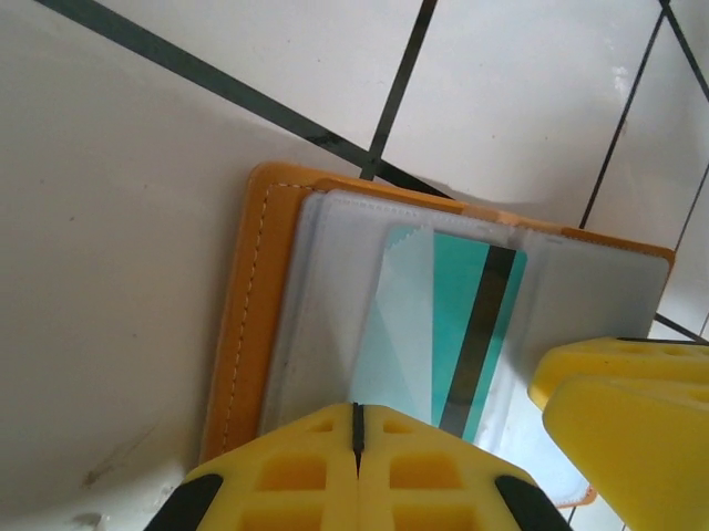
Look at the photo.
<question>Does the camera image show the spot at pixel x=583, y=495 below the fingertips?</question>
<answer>yes</answer>
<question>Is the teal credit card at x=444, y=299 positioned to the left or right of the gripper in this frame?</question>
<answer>right</answer>
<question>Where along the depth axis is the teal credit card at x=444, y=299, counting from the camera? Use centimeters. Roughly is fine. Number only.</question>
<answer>11</answer>
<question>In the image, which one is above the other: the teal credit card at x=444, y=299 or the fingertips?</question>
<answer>the teal credit card at x=444, y=299</answer>
